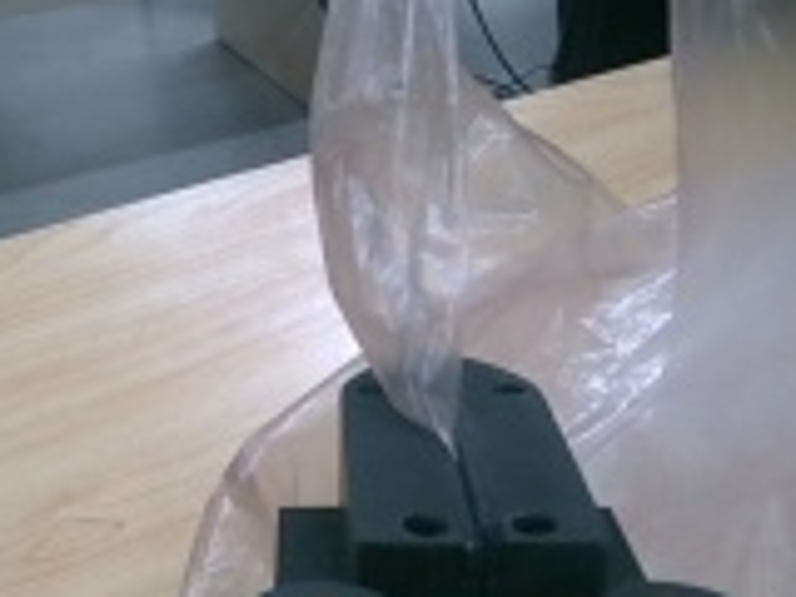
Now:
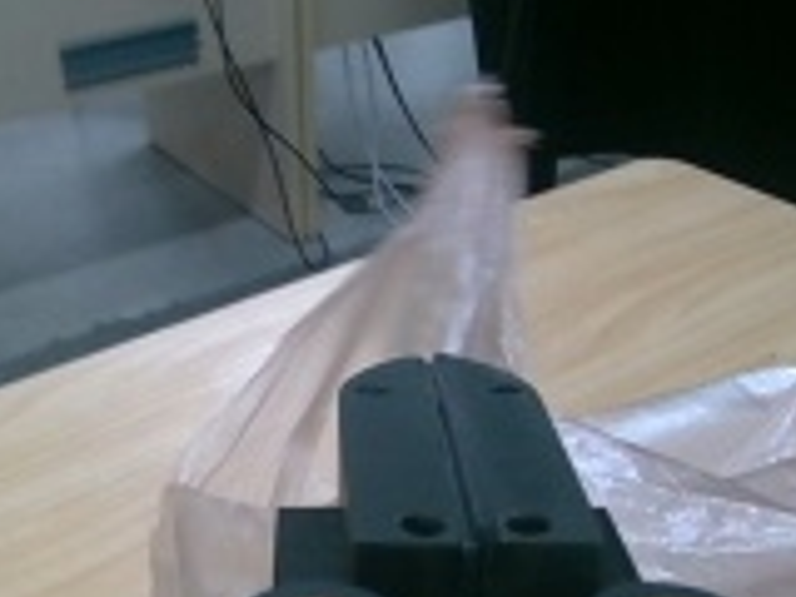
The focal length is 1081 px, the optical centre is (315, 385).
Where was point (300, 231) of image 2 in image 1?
hidden
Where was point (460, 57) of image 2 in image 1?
out of view
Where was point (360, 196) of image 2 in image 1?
hidden
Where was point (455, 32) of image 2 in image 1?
out of view
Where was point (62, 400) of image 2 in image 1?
[142, 230]
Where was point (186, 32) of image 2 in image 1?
out of view
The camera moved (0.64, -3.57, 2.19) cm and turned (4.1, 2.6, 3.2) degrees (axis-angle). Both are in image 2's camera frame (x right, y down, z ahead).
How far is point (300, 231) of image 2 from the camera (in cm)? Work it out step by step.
Match in image 1: hidden, so can't triangulate
Estimated depth ≈ 180.3 cm
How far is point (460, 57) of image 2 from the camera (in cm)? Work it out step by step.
Match in image 1: out of view, so can't triangulate
Estimated depth ≈ 200.5 cm
